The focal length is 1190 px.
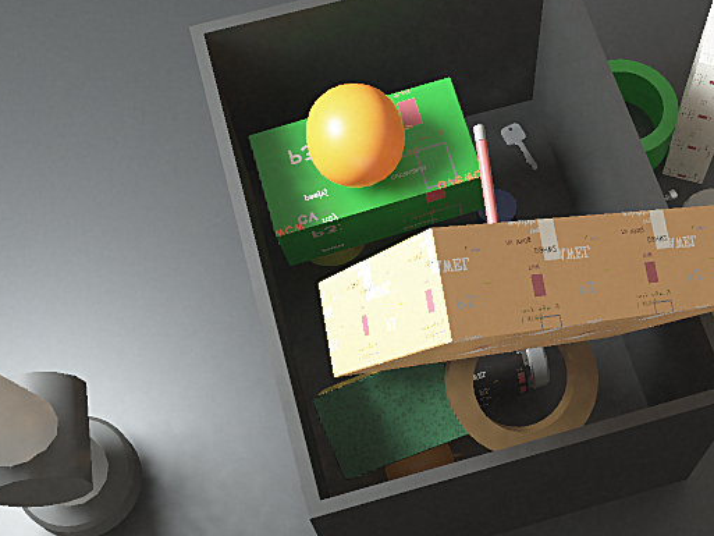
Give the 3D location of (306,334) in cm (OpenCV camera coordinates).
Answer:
(-4.4, 5.9, 105.3)

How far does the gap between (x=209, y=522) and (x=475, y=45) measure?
0.465 m

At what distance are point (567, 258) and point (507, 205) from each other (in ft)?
1.225

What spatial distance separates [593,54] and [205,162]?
16.06 inches

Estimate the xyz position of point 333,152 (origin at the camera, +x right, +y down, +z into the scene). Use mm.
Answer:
(-18, -86, 892)

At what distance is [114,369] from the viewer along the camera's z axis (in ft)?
3.465

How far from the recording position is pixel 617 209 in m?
0.939

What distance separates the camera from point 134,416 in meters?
1.036

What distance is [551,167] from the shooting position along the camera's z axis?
1106 millimetres

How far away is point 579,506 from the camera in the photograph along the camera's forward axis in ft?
3.135

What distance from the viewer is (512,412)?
3.310 ft

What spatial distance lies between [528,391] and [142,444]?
33.2 cm

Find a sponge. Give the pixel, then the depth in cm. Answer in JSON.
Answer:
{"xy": [387, 416], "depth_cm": 90.7}

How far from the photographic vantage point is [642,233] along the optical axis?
0.712 m

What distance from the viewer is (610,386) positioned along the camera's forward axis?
1012mm

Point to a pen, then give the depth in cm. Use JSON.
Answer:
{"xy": [486, 173], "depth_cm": 93.5}
